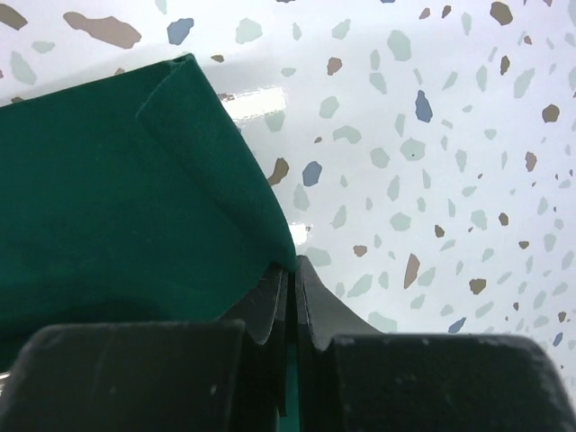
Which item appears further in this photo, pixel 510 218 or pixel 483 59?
pixel 510 218

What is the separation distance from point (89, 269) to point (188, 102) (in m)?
0.102

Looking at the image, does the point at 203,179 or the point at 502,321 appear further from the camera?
the point at 502,321

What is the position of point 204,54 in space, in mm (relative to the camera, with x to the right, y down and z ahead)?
(-47, -86, 181)

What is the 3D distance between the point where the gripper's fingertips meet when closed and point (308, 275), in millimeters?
33

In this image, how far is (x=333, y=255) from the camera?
23.8 cm

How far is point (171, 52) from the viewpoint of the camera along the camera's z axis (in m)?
0.176

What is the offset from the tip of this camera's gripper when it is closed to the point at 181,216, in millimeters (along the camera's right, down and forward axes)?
(-60, -21, 41)

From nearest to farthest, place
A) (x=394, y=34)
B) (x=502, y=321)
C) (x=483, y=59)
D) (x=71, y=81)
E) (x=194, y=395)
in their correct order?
(x=194, y=395) < (x=71, y=81) < (x=394, y=34) < (x=483, y=59) < (x=502, y=321)

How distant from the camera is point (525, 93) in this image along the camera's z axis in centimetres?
26.3

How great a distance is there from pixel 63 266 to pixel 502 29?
12.29 inches

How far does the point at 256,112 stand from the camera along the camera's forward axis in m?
0.198

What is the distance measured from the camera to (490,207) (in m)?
0.279

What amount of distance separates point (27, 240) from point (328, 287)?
175mm

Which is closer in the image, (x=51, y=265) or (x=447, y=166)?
(x=51, y=265)

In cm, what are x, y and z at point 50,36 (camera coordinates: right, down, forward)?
(-11.0, -8.3, 15.8)

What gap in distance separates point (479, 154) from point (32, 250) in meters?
0.289

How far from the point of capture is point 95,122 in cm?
17.0

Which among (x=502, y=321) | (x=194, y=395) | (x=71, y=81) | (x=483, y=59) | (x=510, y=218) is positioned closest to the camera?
(x=194, y=395)

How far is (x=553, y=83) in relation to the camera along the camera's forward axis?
0.889 feet

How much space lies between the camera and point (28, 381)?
0.031m

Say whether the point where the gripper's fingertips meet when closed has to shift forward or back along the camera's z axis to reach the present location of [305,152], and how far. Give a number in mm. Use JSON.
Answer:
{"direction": "forward", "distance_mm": 64}

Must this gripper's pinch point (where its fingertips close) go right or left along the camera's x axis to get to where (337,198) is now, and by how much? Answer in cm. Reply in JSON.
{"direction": "right", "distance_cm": 2.8}

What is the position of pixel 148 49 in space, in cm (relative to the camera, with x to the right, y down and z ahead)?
(-7.2, -8.5, 17.2)

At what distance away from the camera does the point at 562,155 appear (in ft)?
0.964

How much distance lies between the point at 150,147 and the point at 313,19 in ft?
0.373

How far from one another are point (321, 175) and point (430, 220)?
0.317 ft
